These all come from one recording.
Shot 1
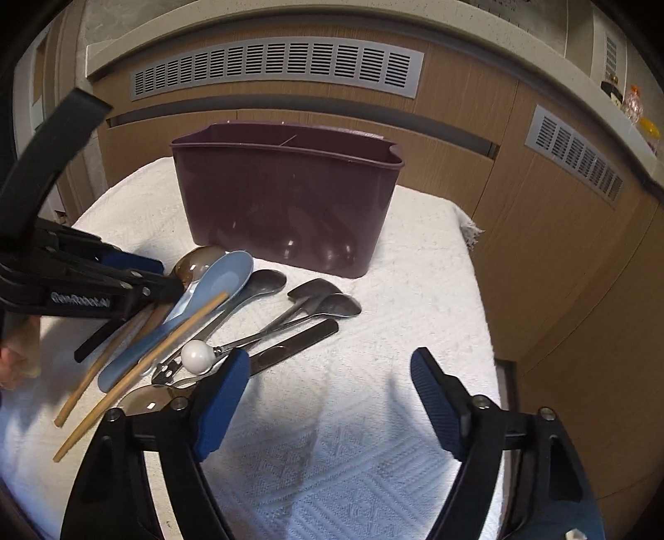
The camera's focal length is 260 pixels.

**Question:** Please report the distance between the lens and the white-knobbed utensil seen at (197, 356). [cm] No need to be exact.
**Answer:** 14 cm

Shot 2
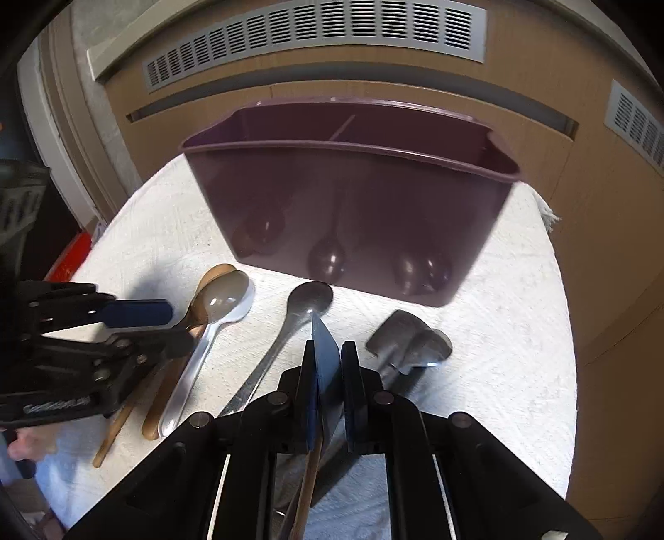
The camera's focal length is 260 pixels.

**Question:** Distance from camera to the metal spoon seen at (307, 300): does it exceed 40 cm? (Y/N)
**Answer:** N

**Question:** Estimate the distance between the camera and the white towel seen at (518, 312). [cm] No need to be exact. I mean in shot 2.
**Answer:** 16 cm

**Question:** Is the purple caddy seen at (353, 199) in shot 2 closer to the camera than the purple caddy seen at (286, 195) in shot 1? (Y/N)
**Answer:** Y

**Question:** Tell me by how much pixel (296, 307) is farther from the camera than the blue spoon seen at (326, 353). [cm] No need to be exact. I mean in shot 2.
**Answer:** 6 cm

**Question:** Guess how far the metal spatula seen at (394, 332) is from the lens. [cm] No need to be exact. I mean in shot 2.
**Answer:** 16 cm

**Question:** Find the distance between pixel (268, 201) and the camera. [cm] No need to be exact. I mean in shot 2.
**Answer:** 13 cm

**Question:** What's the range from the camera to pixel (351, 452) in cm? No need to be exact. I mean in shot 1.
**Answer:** 12 cm

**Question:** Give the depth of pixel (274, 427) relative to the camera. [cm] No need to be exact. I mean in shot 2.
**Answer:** 7 cm

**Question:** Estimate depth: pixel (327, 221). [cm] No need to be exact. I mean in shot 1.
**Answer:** 18 cm

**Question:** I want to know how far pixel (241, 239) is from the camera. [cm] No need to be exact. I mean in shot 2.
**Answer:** 17 cm

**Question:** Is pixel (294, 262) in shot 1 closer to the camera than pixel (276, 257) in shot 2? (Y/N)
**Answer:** N

